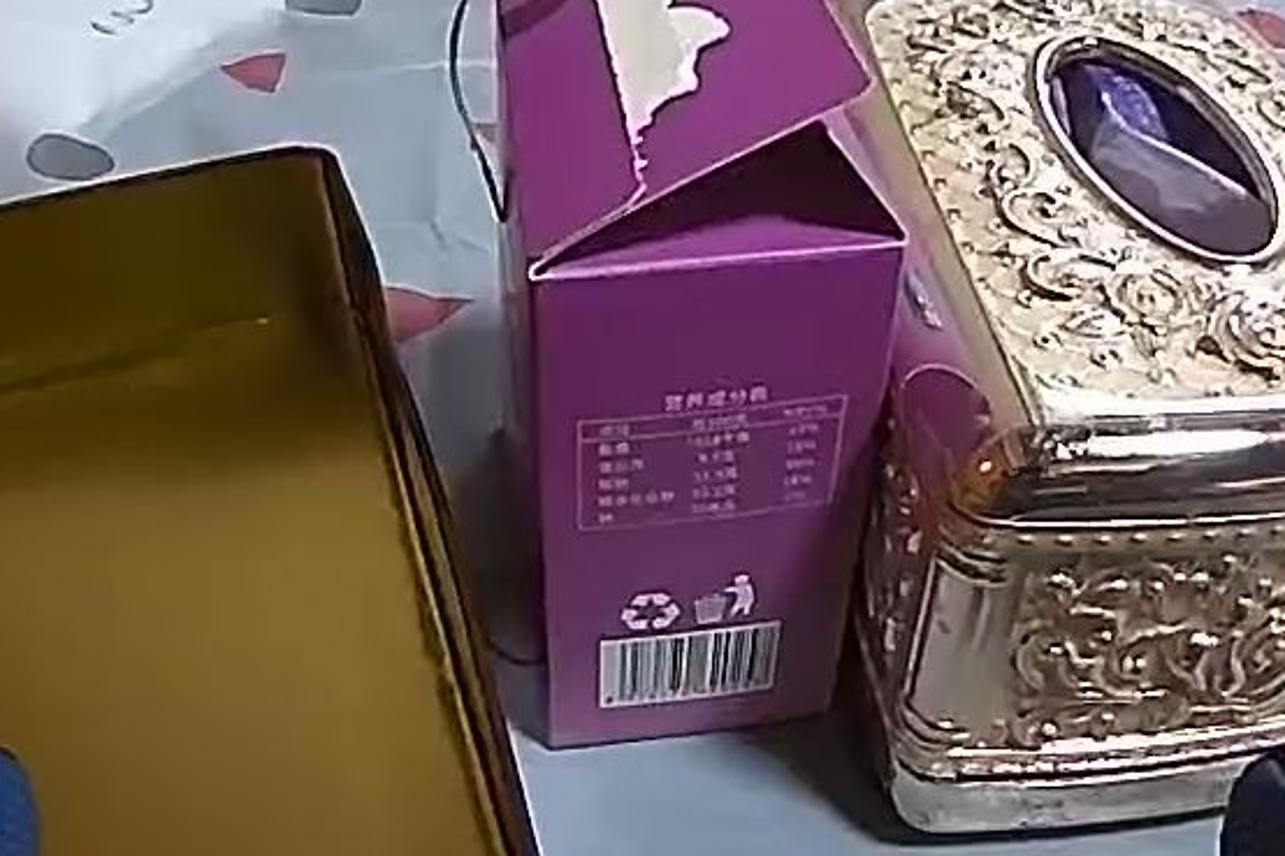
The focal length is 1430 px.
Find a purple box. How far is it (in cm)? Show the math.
Location: (697, 267)
Opposite edges: (511, 321), (895, 296)
Span in pixels = √((895 - 511)² + (321 - 296)²) = 385 px
Physical span ≈ 6.0 cm
Distance = focal length · physical span / span in pixels = 1430 · 6.0 / 385 = 22.3 cm
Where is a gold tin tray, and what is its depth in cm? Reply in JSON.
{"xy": [77, 479], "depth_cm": 34.3}
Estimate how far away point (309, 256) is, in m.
0.38
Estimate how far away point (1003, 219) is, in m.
0.24
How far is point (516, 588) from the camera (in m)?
0.31
